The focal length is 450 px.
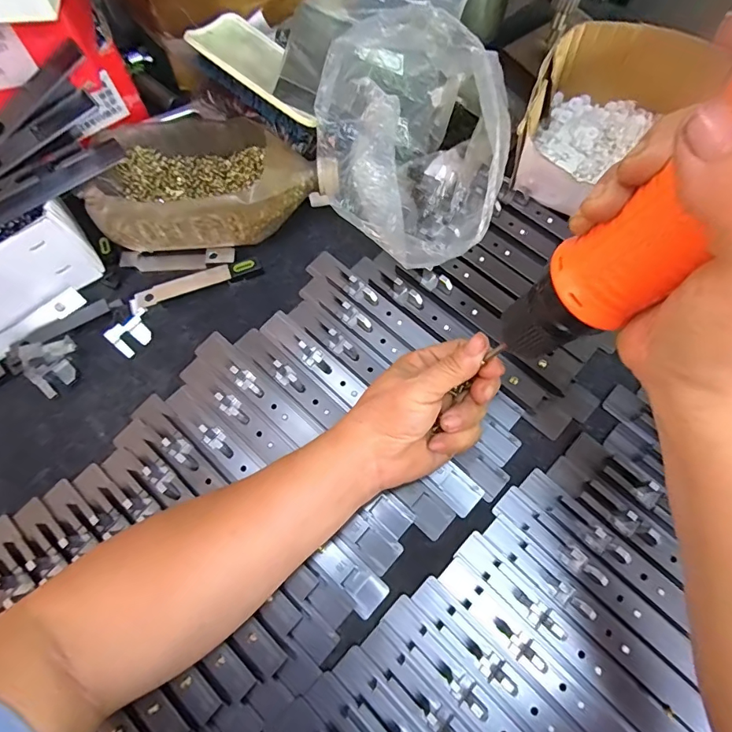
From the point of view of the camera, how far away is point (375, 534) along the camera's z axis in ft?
1.04

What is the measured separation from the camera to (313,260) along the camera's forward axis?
406 mm

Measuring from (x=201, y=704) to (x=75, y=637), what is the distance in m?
0.10

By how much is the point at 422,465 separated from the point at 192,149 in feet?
1.17

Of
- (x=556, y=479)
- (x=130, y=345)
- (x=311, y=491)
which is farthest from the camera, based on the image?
(x=130, y=345)

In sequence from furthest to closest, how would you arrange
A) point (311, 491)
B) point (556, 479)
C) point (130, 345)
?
1. point (130, 345)
2. point (556, 479)
3. point (311, 491)

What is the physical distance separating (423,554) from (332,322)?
189mm

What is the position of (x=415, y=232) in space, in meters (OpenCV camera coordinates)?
(0.042, -0.111, 0.376)

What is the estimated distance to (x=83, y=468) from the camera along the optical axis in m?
0.34

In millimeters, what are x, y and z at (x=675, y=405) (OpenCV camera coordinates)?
(113, 15, 165)

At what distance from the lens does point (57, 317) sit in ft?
1.24

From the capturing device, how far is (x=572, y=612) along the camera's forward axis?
287 millimetres

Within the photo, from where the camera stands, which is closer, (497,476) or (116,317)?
(497,476)

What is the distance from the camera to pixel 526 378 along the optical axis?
0.35 m

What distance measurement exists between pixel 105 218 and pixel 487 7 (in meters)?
0.42

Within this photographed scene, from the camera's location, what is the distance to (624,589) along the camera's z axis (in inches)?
11.42

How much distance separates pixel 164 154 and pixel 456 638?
461mm

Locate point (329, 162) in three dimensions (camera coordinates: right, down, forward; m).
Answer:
(-0.030, -0.168, 0.373)

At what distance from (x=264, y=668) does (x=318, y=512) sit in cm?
10.6

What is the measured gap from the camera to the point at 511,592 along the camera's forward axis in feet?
0.97

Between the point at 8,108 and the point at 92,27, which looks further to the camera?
the point at 92,27

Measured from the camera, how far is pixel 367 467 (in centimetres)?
27.3

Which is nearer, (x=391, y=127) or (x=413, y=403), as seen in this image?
(x=413, y=403)
